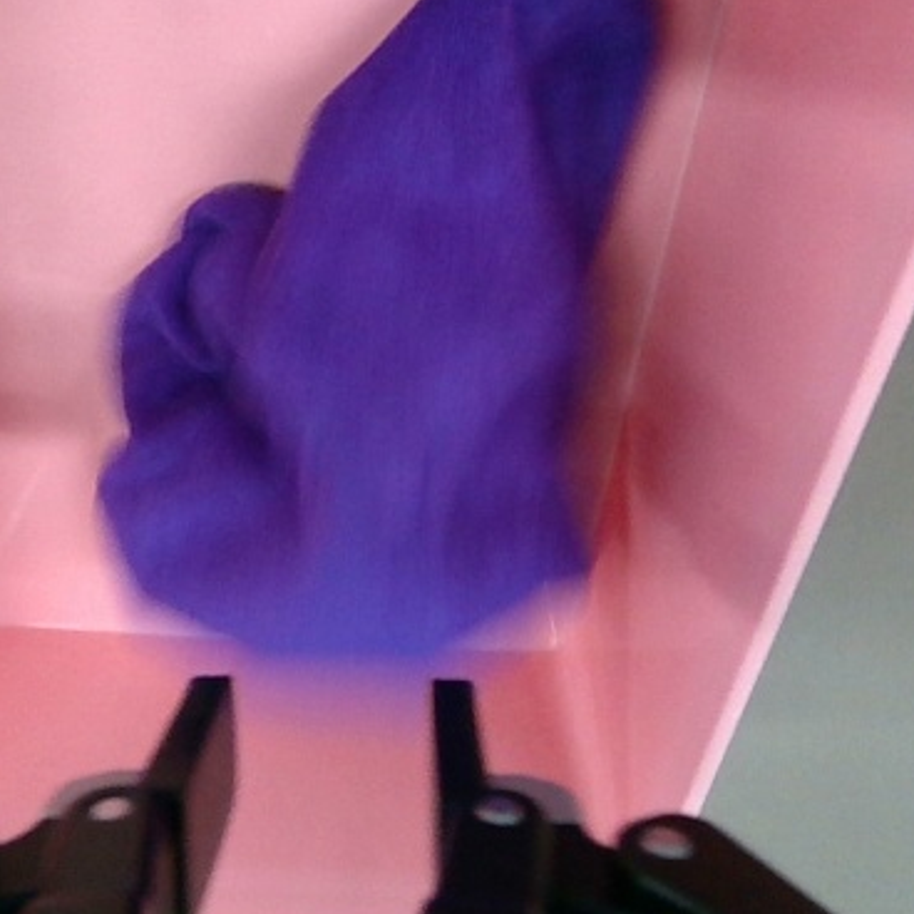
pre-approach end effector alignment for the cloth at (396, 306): Right: 0.01 m, up: 0.07 m.
